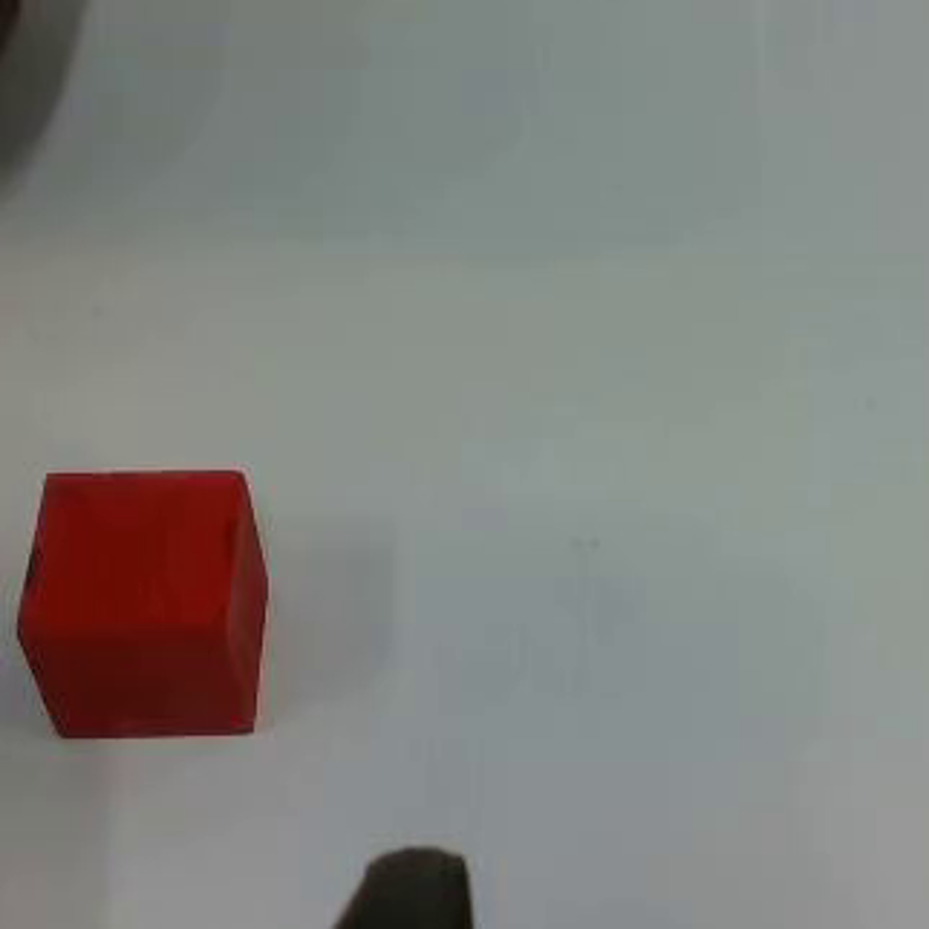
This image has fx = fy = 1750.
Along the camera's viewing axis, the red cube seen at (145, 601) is 40.5 cm out.
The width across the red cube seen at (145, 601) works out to 6.3 cm.
